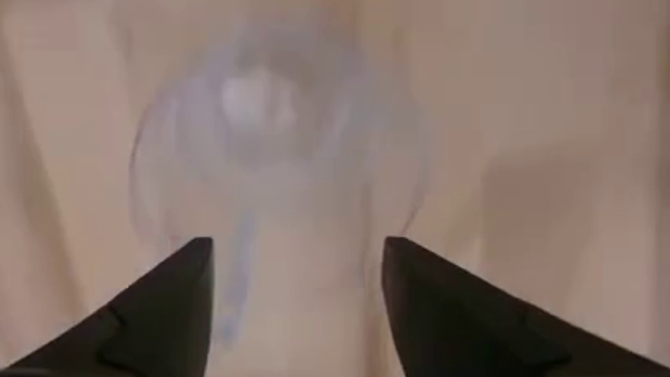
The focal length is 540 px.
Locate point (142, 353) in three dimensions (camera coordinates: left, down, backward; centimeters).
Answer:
(2.2, 1.9, -5.9)

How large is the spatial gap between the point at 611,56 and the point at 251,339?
7.43 inches

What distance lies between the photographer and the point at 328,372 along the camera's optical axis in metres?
0.262

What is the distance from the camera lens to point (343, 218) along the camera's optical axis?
0.228m

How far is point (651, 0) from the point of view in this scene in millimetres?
204

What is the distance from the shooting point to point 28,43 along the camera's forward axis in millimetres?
183

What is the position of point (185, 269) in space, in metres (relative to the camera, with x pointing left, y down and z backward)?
(0.025, 0.013, -0.085)

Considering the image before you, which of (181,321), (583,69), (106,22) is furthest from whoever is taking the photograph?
(583,69)

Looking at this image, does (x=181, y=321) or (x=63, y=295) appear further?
(x=63, y=295)

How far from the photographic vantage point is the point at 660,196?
23.9cm

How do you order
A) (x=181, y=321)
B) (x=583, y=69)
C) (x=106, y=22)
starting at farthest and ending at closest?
(x=583, y=69) > (x=106, y=22) > (x=181, y=321)

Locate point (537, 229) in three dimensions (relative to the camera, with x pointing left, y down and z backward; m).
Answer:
(-0.084, 0.017, -0.240)

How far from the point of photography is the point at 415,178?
8.82 inches

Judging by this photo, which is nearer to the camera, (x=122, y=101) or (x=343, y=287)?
(x=122, y=101)

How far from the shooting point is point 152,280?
0.080m

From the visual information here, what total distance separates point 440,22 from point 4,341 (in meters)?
0.240

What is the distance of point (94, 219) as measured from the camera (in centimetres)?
21.6

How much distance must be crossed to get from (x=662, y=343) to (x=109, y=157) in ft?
0.862

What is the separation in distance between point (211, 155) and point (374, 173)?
0.066m

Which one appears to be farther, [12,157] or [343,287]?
[343,287]

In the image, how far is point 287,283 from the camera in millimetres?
239

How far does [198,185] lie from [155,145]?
0.024 meters

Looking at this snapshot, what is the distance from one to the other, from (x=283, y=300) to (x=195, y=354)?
0.526 ft
